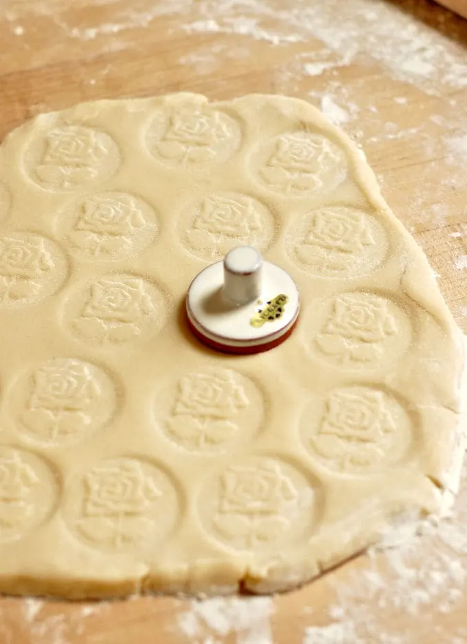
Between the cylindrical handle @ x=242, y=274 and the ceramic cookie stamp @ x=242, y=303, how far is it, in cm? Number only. 2.2
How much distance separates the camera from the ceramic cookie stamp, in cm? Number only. 58.9
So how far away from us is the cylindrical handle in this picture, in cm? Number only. 57.0
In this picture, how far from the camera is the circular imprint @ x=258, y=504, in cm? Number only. 53.7
